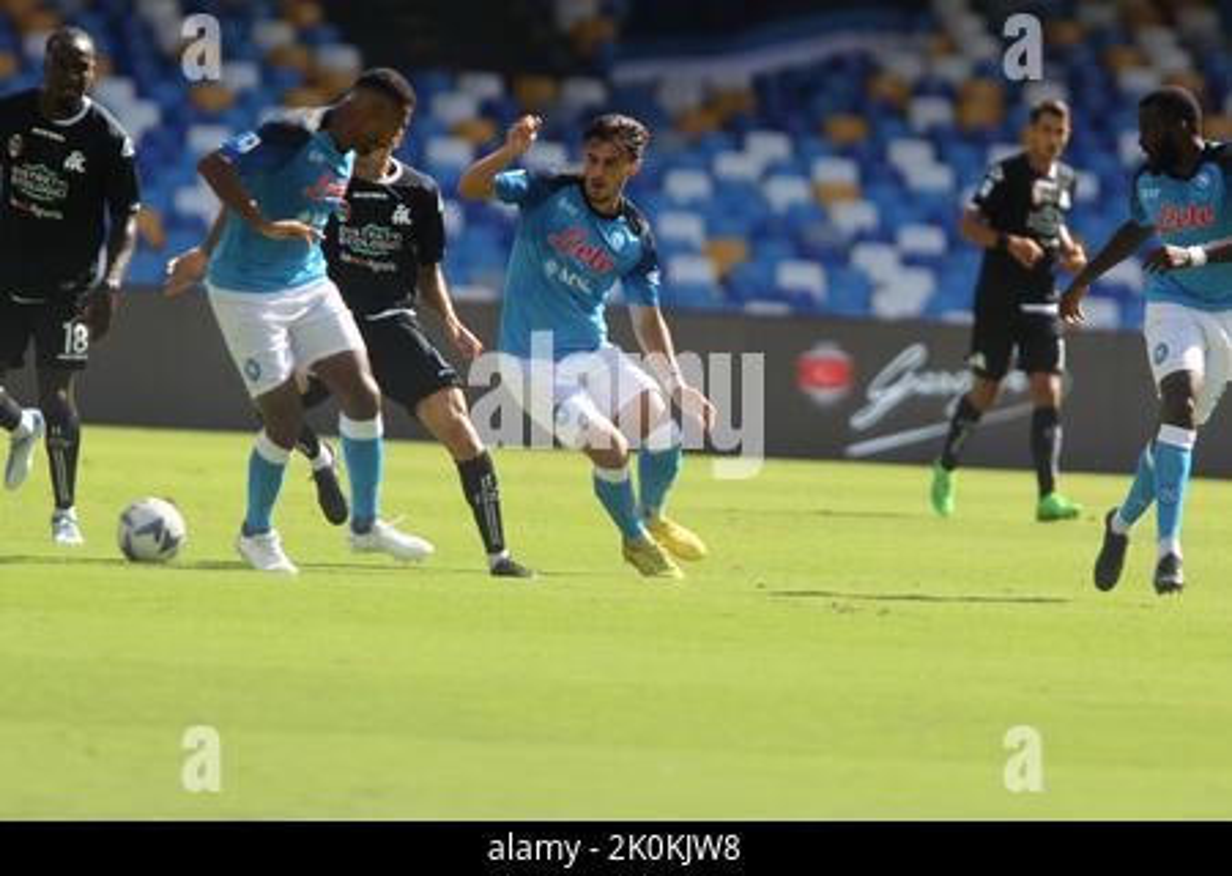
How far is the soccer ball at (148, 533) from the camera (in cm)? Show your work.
Endpoints: (117, 531), (186, 531)
Physical size: about 29.9 cm
Apparent size = 186 - 117 = 69 px
Focal length: about 2980 px
Depth = focal length * physical size / apparent size = 2980 * 29.9 / 69 = 1291.3 cm
